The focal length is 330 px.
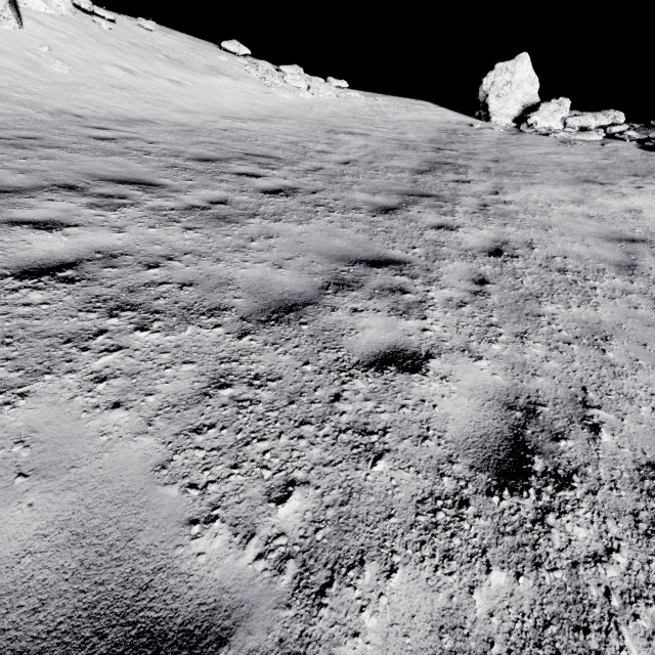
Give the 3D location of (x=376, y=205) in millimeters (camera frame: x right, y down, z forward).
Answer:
(959, -2413, 6461)

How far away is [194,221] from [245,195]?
1.57 metres

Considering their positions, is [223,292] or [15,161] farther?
[15,161]

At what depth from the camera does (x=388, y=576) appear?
1499mm

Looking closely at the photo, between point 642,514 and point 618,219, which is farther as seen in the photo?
point 618,219

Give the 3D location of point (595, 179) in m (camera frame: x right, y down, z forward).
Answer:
(8.06, -4.46, 9.87)

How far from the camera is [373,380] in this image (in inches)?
98.9

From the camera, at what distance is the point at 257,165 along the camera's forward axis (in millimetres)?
7590

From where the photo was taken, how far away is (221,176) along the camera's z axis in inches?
253

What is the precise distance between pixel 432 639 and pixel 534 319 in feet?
10.9

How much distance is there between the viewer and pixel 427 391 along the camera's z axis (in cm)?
251

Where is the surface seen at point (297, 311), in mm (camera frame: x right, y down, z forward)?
(-285, -150, 3092)

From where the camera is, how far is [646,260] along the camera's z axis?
572cm

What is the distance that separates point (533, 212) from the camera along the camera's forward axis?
293 inches

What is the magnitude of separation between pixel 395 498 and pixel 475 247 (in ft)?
15.5

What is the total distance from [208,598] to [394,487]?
1024 mm

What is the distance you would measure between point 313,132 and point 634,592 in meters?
13.5

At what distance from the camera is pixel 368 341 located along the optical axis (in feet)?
9.51

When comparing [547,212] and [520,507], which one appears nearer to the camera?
[520,507]

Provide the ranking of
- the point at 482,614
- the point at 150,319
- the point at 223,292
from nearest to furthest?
the point at 482,614
the point at 150,319
the point at 223,292

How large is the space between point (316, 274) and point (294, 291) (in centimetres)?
49

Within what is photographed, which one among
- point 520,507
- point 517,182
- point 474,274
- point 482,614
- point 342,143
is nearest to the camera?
point 482,614

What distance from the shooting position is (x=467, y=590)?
1506 millimetres
